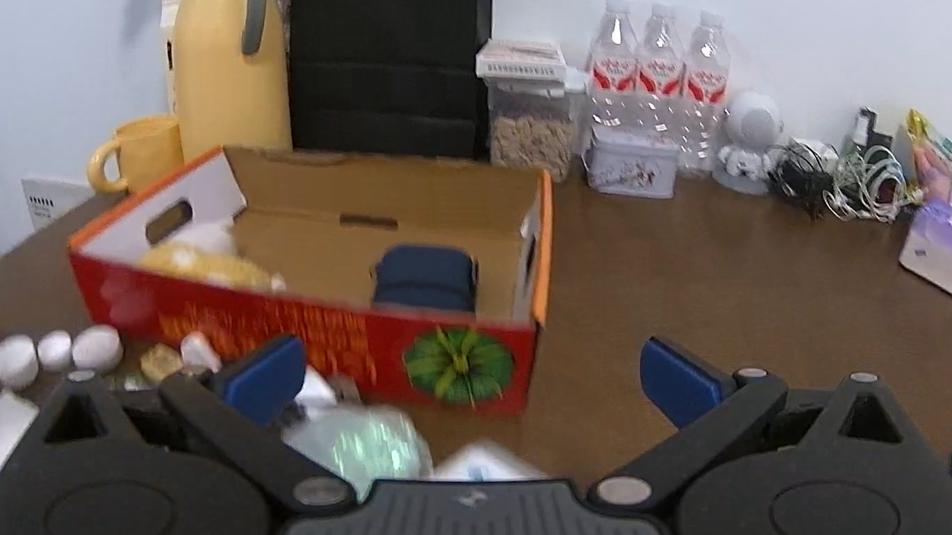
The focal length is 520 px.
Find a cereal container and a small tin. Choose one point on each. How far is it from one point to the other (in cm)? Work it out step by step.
Cereal container: at (529, 111), depth ≈ 59.3 cm
Small tin: at (634, 167), depth ≈ 58.6 cm
Gap across the image ≈ 13.9 cm
Depth gap = 59.3 - 58.6 = 0.7 cm
Straight-line distance = sqrt(gap across the image^2 + depth gap^2) = sqrt(13.9^2 + 0.7^2) = 13.9 cm
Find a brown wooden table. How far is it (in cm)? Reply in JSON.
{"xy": [717, 272], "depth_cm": 43.9}
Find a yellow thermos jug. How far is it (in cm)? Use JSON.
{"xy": [227, 62], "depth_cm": 49.6}
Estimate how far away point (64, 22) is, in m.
0.785
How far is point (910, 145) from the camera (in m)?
0.573
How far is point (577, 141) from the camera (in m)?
0.658
